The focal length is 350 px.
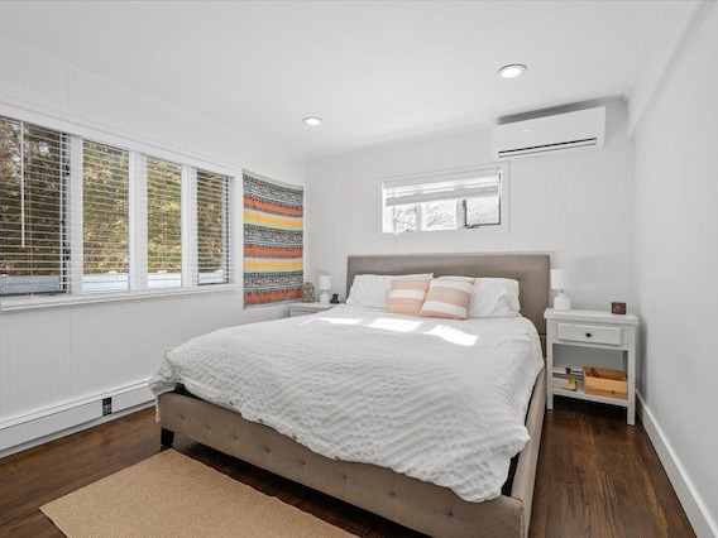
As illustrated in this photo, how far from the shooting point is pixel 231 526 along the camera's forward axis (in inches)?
59.5

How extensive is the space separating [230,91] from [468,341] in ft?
8.24

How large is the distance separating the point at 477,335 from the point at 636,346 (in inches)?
53.3

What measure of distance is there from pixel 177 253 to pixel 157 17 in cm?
180

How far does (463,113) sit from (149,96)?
2.59 m

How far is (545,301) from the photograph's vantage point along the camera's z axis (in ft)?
10.2

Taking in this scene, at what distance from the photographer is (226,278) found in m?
3.59

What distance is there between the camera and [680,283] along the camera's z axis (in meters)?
1.76

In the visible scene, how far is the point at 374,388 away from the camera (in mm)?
1470

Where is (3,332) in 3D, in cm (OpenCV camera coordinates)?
(-212, 38, 213)

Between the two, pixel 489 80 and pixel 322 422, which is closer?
pixel 322 422

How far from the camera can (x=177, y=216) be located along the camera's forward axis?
3128 mm

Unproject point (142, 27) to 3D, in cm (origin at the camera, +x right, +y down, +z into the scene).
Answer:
(-122, -136, 200)

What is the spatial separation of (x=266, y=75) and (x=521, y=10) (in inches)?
64.7

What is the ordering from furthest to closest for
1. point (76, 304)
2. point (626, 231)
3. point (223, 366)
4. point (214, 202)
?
1. point (214, 202)
2. point (626, 231)
3. point (76, 304)
4. point (223, 366)

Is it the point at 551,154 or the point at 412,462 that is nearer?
the point at 412,462

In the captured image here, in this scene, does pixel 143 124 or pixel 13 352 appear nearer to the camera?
pixel 13 352

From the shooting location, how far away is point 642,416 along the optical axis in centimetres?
243

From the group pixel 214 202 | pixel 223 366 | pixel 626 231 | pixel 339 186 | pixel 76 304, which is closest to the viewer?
pixel 223 366

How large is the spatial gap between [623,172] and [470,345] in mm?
2223

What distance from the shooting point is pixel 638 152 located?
8.84ft

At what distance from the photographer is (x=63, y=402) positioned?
7.77 ft

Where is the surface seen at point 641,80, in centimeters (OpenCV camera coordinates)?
(194, -130, 241)
